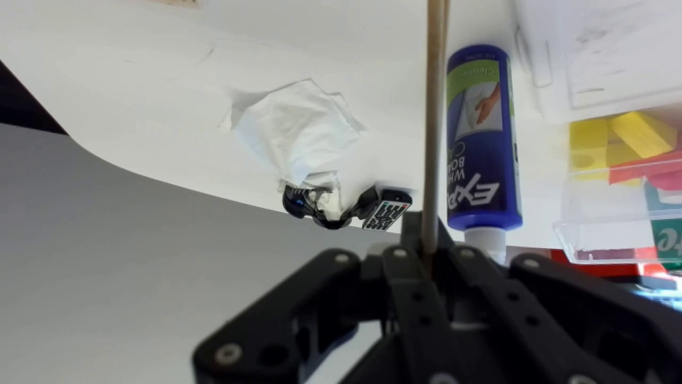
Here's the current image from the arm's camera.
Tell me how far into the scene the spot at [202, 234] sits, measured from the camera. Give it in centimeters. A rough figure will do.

approx. 231 centimeters

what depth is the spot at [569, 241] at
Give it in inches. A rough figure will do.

approx. 16 inches

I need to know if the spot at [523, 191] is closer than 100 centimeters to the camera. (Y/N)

Y

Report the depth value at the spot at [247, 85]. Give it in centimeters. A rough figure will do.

approx. 38 centimeters

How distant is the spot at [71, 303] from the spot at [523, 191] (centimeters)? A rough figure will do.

approx. 228 centimeters

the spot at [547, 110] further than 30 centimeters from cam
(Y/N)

Y

